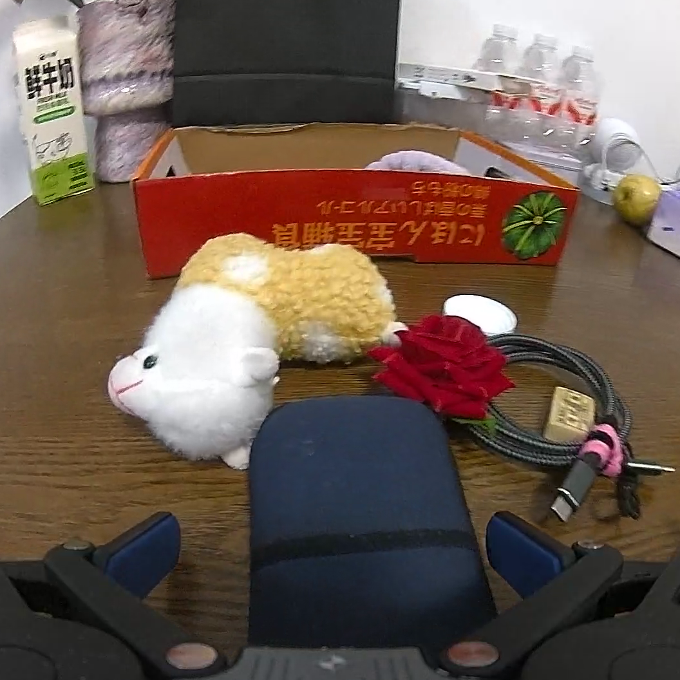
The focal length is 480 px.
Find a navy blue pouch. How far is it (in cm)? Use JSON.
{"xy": [362, 539], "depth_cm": 13.2}
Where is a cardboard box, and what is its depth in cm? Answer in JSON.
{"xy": [284, 185], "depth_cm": 27.6}
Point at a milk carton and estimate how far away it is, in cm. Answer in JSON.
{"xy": [44, 45], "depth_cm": 34.7}
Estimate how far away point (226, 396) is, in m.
0.16
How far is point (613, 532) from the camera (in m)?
0.17
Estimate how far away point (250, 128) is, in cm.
43.9
